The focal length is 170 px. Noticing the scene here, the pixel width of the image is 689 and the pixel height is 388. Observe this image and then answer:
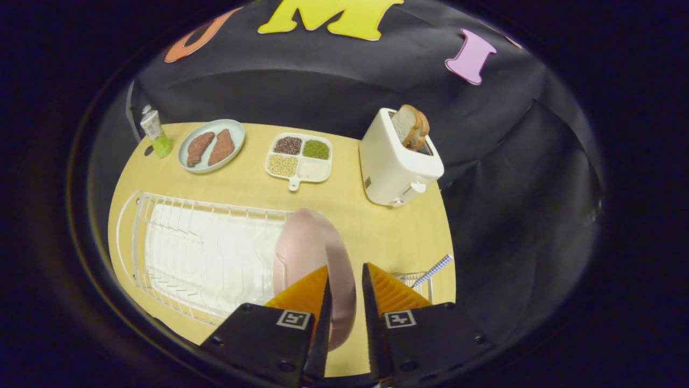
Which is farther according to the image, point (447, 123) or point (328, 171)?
point (447, 123)

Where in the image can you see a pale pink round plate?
[307, 248]

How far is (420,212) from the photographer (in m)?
0.48

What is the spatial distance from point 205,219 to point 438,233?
0.61m

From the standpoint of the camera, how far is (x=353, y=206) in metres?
0.42

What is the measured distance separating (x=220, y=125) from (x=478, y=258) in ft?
4.09

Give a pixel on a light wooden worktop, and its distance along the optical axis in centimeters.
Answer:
(377,231), 40.5 centimeters

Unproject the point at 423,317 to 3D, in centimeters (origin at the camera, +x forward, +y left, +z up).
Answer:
(5.9, -3.7, -6.7)

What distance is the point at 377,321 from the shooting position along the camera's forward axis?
0.07 meters

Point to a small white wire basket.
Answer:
(417,281)

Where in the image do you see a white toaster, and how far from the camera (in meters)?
[395, 164], 0.322 meters

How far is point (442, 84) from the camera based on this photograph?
1.272 ft

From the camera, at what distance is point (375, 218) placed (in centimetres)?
42.3

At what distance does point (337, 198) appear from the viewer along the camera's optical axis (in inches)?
16.61

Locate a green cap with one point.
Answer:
(163, 148)

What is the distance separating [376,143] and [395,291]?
1.236ft

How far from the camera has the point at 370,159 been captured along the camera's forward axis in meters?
0.43

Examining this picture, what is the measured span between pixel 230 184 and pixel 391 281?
412 mm

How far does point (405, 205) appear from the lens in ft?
1.56

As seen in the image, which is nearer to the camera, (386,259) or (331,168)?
(386,259)

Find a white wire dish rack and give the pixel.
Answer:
(199, 253)

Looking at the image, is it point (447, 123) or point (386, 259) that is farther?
point (447, 123)

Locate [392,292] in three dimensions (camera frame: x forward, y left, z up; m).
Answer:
(0.096, -0.029, -0.072)
